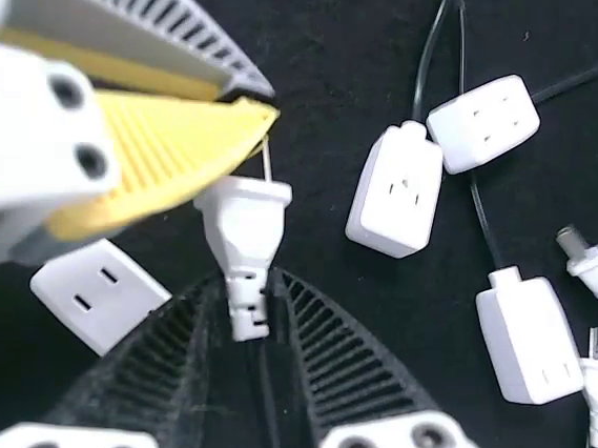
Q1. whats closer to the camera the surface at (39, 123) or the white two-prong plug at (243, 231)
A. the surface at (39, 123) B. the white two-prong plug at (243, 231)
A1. A

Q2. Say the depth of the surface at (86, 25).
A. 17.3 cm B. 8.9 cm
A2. B

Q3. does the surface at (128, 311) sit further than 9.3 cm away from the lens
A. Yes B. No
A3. A

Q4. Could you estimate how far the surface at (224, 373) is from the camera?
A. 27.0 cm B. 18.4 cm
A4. B

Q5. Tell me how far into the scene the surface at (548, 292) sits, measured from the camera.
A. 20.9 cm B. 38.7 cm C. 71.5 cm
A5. A

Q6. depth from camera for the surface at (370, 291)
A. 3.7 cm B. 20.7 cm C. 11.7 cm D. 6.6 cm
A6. B

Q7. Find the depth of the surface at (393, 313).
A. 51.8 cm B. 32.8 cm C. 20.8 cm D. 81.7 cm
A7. C

